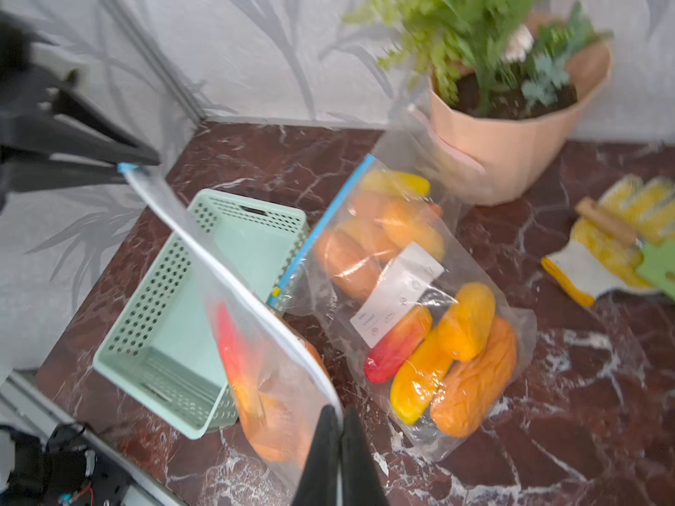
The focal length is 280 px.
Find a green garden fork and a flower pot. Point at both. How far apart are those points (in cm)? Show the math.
Green garden fork: pixel (668, 273), depth: about 37.0 cm
Flower pot: pixel (516, 148), depth: about 35.0 cm
Gap across the image: about 25.6 cm
Depth gap = 37.0 - 35.0 = 2.0 cm
Straight-line distance = sqrt(gap across the image^2 + depth gap^2) = sqrt(25.6^2 + 2.0^2) = 25.7 cm
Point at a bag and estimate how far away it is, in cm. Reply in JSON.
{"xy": [426, 329], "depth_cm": 36.4}
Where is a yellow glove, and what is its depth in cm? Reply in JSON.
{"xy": [592, 267], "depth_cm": 39.4}
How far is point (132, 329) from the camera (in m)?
0.502
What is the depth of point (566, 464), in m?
0.326
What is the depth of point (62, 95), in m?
0.181
